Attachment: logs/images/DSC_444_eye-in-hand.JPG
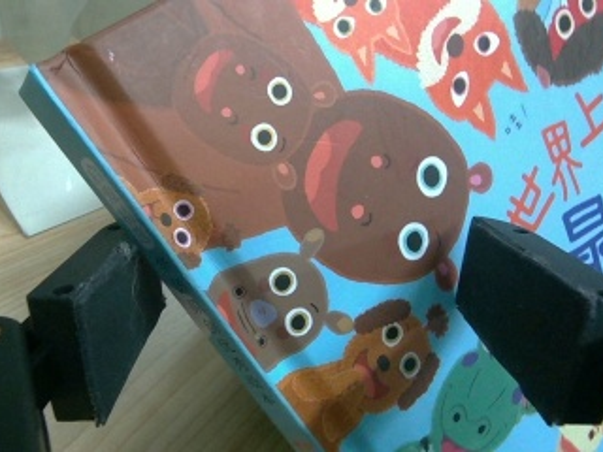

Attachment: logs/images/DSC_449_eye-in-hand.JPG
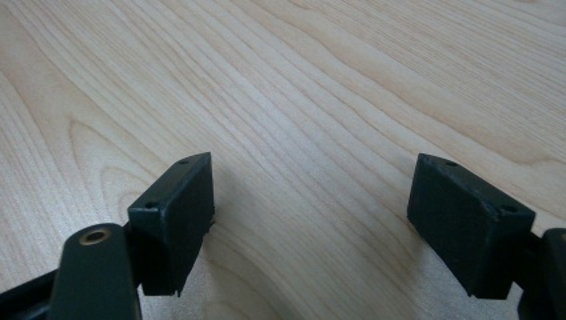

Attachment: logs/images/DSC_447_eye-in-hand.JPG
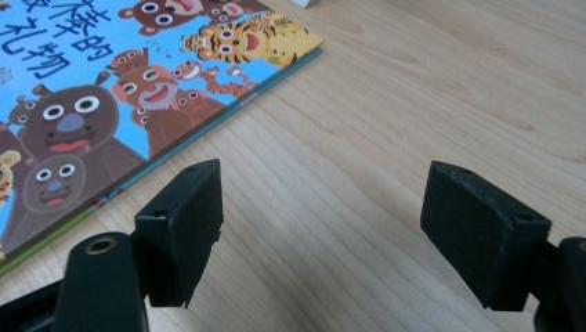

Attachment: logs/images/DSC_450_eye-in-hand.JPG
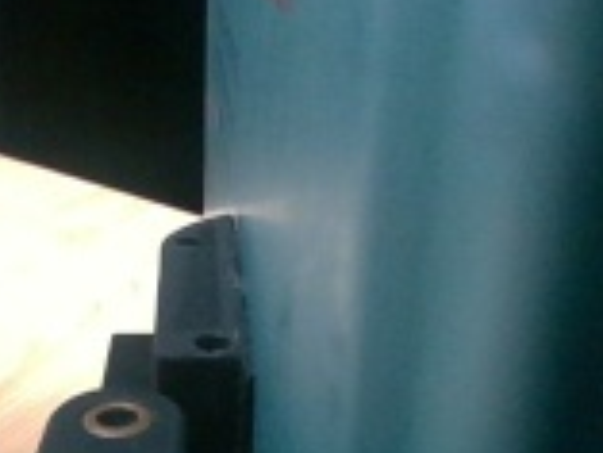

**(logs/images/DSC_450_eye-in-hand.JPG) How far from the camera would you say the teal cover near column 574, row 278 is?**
4.3 centimeters

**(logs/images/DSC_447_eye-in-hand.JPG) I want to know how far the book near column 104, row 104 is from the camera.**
16.1 centimeters

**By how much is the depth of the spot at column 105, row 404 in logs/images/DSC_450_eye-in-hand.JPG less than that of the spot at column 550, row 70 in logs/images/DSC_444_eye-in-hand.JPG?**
3.9 centimeters

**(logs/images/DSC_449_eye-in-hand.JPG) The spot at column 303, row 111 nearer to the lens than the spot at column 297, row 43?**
yes

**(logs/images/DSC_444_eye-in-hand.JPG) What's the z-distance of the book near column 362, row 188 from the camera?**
9.6 centimeters

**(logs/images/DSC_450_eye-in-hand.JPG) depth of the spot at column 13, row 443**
31.3 centimeters

